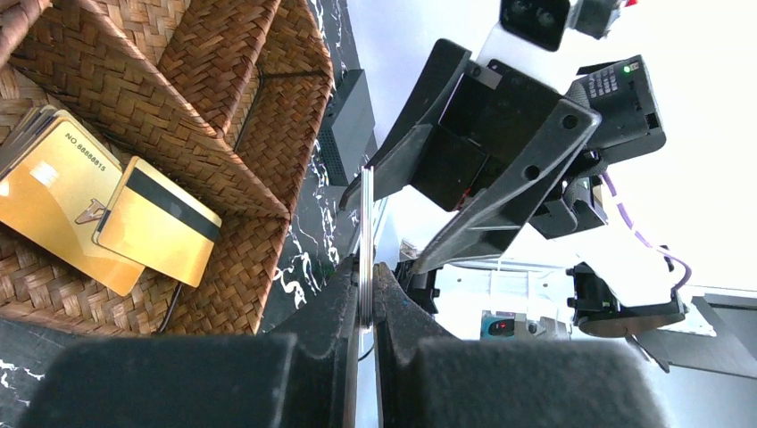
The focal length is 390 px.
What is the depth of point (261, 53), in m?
0.35
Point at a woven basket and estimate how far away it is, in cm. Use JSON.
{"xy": [195, 79], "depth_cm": 24.1}
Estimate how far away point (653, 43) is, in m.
0.53
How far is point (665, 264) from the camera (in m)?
0.40
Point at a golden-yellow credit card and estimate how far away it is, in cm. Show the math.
Location: (159, 227)
Edge pixels: (143, 264), (181, 188)
Size in pixels = sqrt((181 - 143)^2 + (264 - 188)^2) = 85 px
True size: about 5.3 cm
Distance from the camera = focal length * true size / size in pixels = 390 * 5.3 / 85 = 24.3 cm
